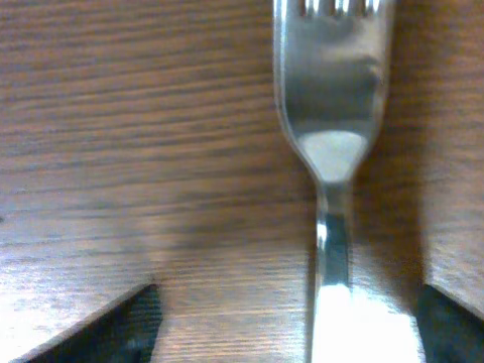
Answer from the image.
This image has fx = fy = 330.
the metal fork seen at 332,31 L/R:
Right.
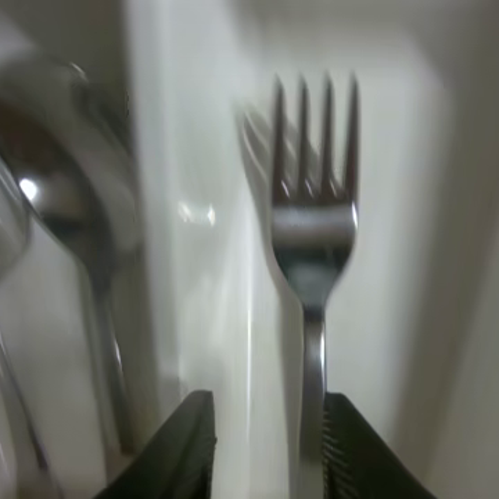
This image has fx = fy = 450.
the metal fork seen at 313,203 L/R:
Right.
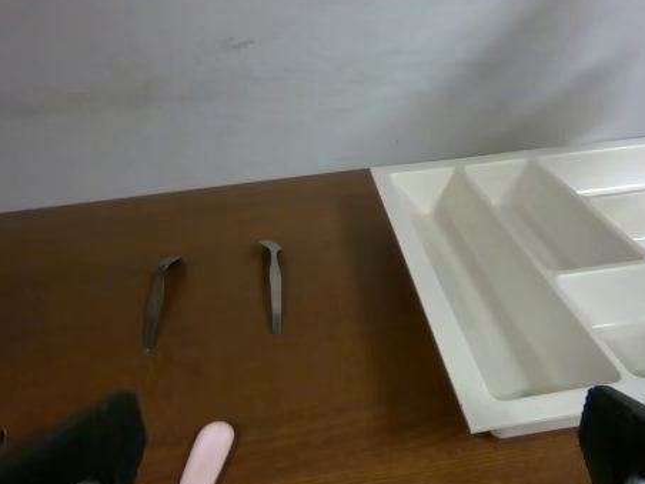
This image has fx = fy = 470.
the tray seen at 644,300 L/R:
Right.
